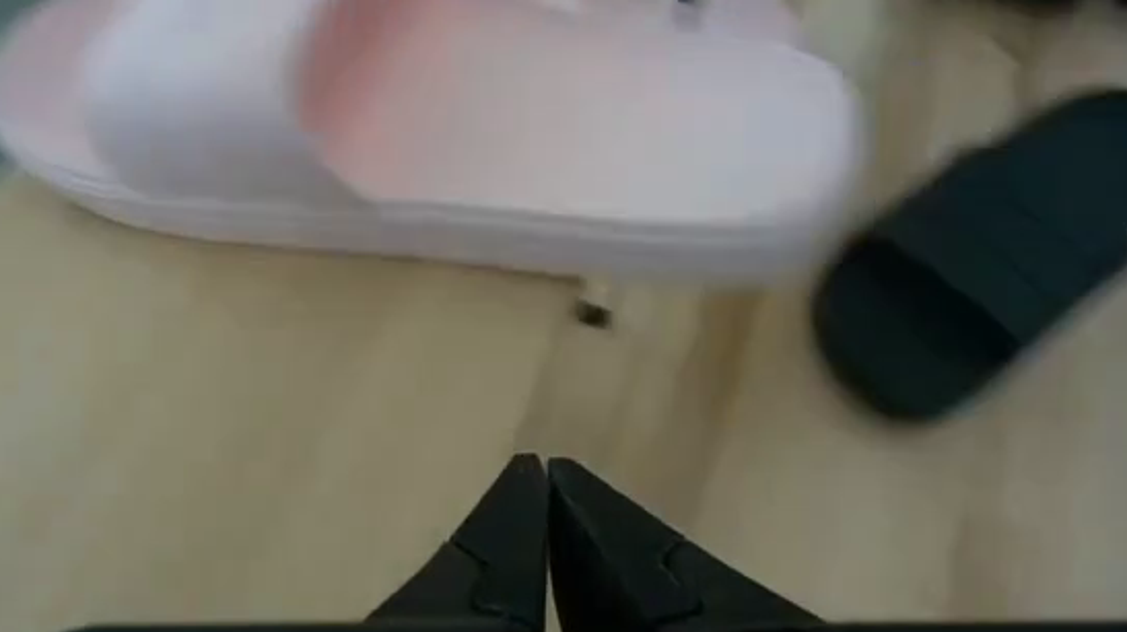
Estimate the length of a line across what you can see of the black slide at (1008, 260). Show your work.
Actual size ≈ 8.4 cm
Opposite edges: (937, 176), (1058, 319)
Size in the image = sqrt((1058 - 937)^2 + (319 - 176)^2) = 187 px
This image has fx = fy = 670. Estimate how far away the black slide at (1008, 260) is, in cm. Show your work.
Distance from the camera = focal length * actual size / size in the image = 670 * 8.4 / 187 = 30.1 cm
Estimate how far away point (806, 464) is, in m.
0.32
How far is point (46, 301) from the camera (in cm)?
20.2
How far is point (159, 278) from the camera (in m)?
0.20
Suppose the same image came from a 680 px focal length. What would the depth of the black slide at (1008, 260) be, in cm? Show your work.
Distance from the camera = focal length * actual size / size in the image = 680 * 8.4 / 187 = 30.5 cm
